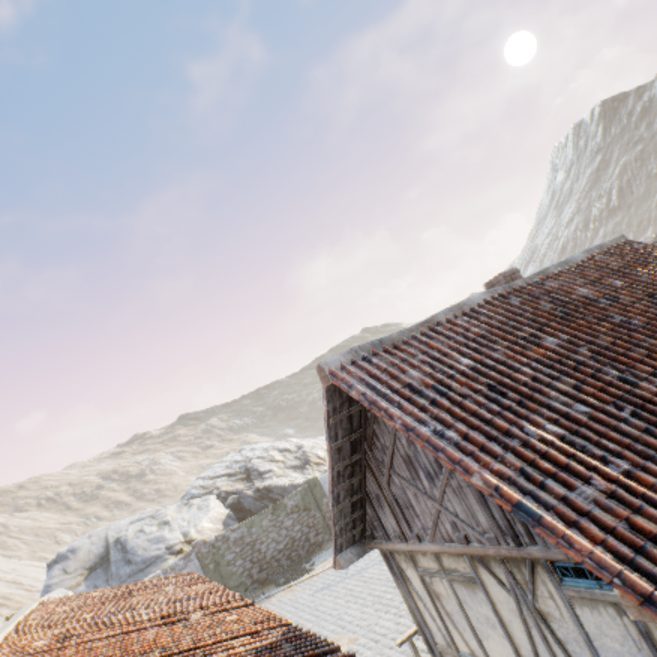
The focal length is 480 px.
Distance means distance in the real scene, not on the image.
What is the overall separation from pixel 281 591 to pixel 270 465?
13.5 metres

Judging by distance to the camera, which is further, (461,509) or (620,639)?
(461,509)

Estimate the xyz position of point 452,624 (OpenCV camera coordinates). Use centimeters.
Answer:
(199, 478, 758)

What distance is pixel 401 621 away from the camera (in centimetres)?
1208

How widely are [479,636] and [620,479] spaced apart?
13.6ft

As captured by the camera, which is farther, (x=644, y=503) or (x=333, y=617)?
(x=333, y=617)

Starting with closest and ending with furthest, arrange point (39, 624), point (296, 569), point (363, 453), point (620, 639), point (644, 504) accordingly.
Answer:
point (644, 504) < point (620, 639) < point (363, 453) < point (39, 624) < point (296, 569)

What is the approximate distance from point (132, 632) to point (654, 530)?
7487 mm

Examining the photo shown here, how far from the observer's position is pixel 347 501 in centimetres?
785

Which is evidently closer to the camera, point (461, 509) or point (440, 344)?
point (461, 509)

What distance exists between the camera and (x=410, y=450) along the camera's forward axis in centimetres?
656

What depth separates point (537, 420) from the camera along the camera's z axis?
5.28m

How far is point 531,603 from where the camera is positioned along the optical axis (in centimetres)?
586

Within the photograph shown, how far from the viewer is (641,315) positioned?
24.1ft

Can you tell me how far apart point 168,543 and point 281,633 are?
19193 millimetres

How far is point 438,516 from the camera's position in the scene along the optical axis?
6489 millimetres

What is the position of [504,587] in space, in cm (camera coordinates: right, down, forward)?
(229, 338, 618)

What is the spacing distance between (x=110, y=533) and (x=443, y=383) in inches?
1054

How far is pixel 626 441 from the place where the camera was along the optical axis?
4.93 meters

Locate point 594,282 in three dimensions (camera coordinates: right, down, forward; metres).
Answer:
(4.63, -0.77, 8.52)

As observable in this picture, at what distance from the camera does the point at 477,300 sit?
7.96m

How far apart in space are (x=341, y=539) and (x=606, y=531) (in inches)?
198

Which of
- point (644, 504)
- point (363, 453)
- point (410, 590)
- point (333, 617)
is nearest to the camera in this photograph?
point (644, 504)
